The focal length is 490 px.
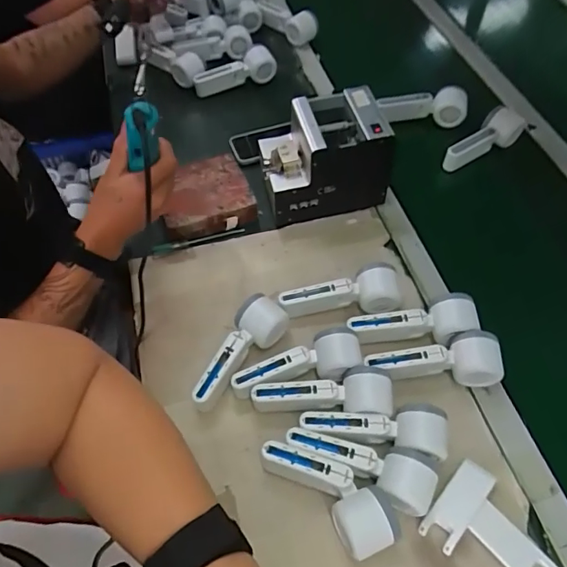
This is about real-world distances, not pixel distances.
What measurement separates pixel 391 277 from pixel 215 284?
9.87 inches

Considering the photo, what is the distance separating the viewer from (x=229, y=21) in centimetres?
101.0

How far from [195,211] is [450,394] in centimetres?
45.0

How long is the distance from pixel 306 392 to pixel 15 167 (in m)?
0.50

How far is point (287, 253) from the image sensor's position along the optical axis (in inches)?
28.71

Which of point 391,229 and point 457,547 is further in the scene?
point 391,229

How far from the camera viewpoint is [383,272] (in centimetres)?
66.6

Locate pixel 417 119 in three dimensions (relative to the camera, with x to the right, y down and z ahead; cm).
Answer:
(24.0, -29.3, 87.6)

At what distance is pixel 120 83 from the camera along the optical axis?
3.279ft

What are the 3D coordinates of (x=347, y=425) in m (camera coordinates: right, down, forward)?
(0.074, 0.163, 0.561)

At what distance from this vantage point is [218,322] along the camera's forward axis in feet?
2.23

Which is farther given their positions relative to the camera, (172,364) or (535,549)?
(172,364)

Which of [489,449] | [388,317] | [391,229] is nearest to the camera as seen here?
[489,449]

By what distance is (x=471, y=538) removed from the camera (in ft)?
1.70

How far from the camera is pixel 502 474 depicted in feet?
1.81

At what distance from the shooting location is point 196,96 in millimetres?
927

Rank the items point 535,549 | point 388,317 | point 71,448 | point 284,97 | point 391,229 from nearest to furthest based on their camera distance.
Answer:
point 71,448 < point 535,549 < point 388,317 < point 391,229 < point 284,97

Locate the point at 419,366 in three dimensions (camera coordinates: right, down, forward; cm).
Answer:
(16.7, 10.1, 59.8)

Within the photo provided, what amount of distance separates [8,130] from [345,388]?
22.95 inches

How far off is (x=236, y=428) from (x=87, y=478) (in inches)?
11.96

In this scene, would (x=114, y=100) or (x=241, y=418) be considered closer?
(x=241, y=418)

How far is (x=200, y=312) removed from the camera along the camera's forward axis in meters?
0.69

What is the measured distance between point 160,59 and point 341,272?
0.57 metres
